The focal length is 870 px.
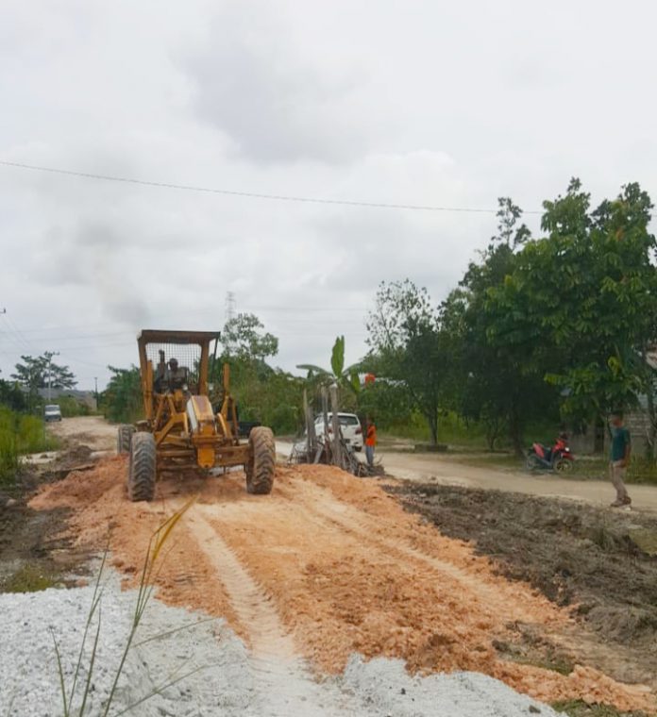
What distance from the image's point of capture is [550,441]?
3259 cm

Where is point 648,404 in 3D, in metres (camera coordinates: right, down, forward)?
(8.37, 1.20, 22.73)

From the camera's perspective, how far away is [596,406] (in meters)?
21.9

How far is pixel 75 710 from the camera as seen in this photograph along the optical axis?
403 centimetres

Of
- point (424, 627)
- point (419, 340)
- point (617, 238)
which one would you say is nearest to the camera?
point (424, 627)

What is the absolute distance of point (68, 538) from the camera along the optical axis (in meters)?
11.7

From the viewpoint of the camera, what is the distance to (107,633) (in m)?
5.43

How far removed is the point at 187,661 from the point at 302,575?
2978 mm

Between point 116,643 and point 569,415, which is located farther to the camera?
point 569,415

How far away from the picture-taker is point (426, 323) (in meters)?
32.0

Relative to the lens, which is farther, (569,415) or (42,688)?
(569,415)

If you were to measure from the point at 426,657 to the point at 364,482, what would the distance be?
11.6 m

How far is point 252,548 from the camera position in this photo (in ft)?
32.9

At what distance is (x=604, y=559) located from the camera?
9.84 metres

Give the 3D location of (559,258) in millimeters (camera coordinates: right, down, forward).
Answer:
(5901, -2571, 22203)

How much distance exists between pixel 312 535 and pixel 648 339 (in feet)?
48.5

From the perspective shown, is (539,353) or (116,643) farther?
(539,353)

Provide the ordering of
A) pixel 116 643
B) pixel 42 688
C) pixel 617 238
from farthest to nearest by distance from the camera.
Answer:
1. pixel 617 238
2. pixel 116 643
3. pixel 42 688

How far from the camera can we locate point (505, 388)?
28.1 m

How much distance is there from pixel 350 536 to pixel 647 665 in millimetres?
5492

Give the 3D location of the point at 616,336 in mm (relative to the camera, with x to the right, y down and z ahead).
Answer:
(7182, -552, 21625)

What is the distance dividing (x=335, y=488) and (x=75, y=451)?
53.2 feet

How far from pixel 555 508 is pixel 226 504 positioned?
5649mm
